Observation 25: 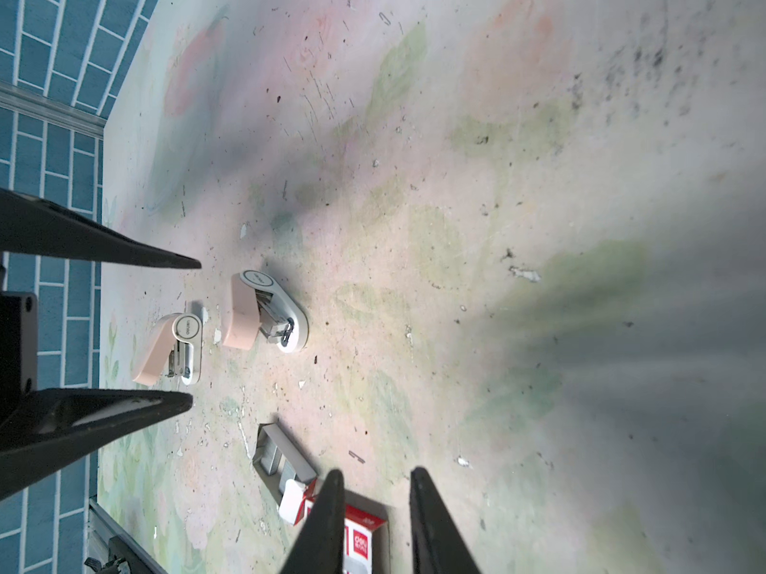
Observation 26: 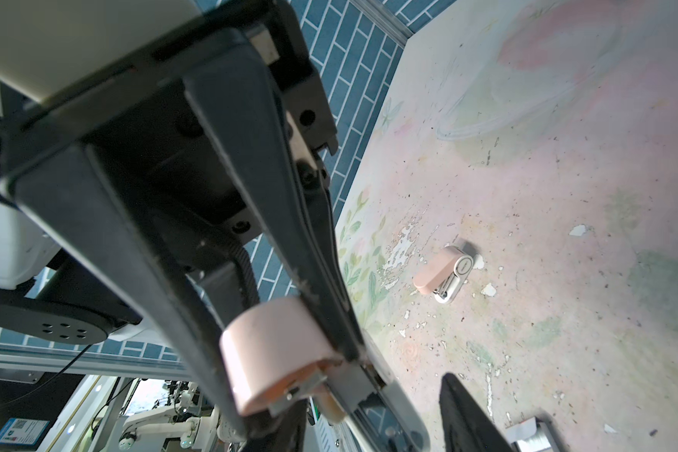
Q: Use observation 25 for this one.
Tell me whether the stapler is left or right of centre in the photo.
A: left
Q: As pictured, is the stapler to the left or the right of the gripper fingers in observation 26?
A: right
